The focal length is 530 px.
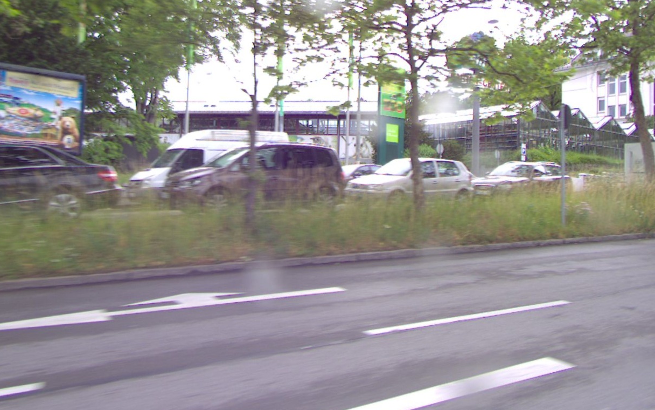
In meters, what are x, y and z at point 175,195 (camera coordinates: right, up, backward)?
(-2.69, 0.16, -9.20)

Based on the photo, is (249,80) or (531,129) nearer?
(249,80)

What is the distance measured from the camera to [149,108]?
38.9 metres

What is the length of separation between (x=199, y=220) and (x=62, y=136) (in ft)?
40.1

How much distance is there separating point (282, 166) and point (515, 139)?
37.8 meters

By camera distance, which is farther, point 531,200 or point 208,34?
point 531,200

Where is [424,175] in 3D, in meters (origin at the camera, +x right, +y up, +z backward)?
(2.56, 0.79, -14.51)

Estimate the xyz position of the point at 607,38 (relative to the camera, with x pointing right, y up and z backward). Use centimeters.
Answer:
(814, 470, -1615)

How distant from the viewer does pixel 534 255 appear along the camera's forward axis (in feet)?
33.5

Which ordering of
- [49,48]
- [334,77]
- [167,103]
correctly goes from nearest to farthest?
[334,77]
[49,48]
[167,103]

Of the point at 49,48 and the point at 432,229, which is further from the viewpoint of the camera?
the point at 49,48

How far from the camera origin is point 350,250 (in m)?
9.53

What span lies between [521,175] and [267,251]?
8917mm

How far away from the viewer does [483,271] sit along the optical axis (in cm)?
859

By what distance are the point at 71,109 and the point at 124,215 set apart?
11.8m

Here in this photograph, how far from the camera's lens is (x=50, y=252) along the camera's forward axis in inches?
287

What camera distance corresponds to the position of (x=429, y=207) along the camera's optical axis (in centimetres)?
1151

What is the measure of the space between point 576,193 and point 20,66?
17665 mm

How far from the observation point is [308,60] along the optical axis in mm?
12885

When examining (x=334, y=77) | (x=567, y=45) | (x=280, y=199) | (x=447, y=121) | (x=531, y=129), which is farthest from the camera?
(x=447, y=121)

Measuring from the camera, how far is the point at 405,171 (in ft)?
37.7

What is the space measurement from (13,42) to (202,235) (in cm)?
1352

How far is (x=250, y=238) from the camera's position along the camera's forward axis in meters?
9.18
